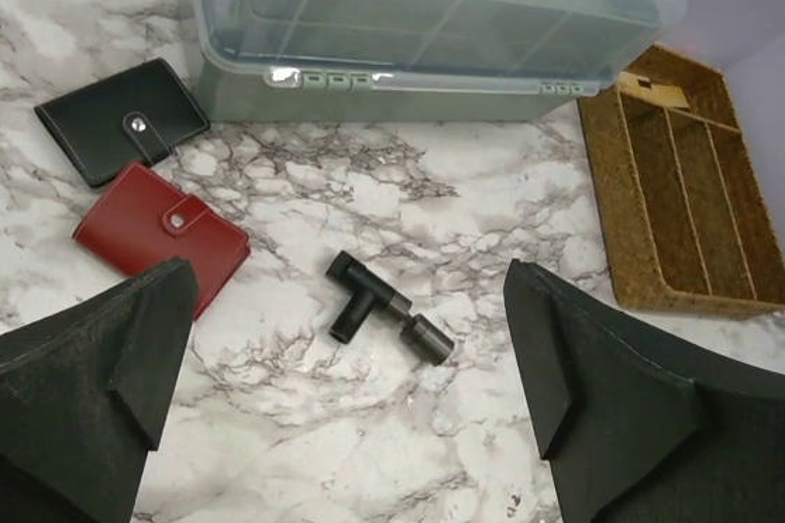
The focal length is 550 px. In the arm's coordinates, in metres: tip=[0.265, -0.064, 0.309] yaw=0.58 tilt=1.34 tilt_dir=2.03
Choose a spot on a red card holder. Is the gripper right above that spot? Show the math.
Red card holder: pixel (161, 229)
Spot straight below the gripper: (174, 388)
Gap right in the image ≈ -0.029 m
Gap up in the image ≈ 0.105 m
Image right, in the arm's axes = (cos(yaw), sin(yaw)) = (cos(0.58), sin(0.58)) = (0.836, 0.548)
Image up, in the arm's axes = (-sin(yaw), cos(yaw)) = (-0.548, 0.836)
Move = gap right * image right + gap up * image up = -0.029 * (0.836, 0.548) + 0.105 * (-0.548, 0.836) = (-0.082, 0.072) m
Target = tip + move = (0.265, -0.064) + (-0.082, 0.072) = (0.183, 0.008) m
Distance to move = sqrt((-0.082)^2 + 0.072^2) = 0.109 m
Lined up (within 0.02 m)? 0.109 >= 0.02, so no
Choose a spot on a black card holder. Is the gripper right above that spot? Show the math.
Black card holder: pixel (123, 121)
Spot straight below the gripper: (174, 388)
Gap right in the image ≈ -0.070 m
Gap up in the image ≈ 0.186 m
Image right, in the arm's axes = (cos(yaw), sin(yaw)) = (cos(0.58), sin(0.58)) = (0.836, 0.548)
Image up, in the arm's axes = (-sin(yaw), cos(yaw)) = (-0.548, 0.836)
Move = gap right * image right + gap up * image up = -0.070 * (0.836, 0.548) + 0.186 * (-0.548, 0.836) = (-0.160, 0.117) m
Target = tip + move = (0.265, -0.064) + (-0.160, 0.117) = (0.105, 0.053) m
Distance to move = sqrt((-0.160)^2 + 0.117^2) = 0.198 m
Lined up (within 0.02 m)? 0.198 >= 0.02, so no
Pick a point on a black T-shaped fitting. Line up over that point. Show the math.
Black T-shaped fitting: pixel (389, 306)
Spot straight below the gripper: (174, 388)
Gap right in the image ≈ 0.158 m
Gap up in the image ≈ 0.072 m
Image right, in the arm's axes = (cos(yaw), sin(yaw)) = (cos(0.58), sin(0.58)) = (0.836, 0.548)
Image up, in the arm's axes = (-sin(yaw), cos(yaw)) = (-0.548, 0.836)
Move = gap right * image right + gap up * image up = 0.158 * (0.836, 0.548) + 0.072 * (-0.548, 0.836) = (0.093, 0.147) m
Target = tip + move = (0.265, -0.064) + (0.093, 0.147) = (0.358, 0.083) m
Distance to move = sqrt(0.093^2 + 0.147^2) = 0.174 m
Lined up before moving (within 0.02 m)? 0.174 >= 0.02, so no
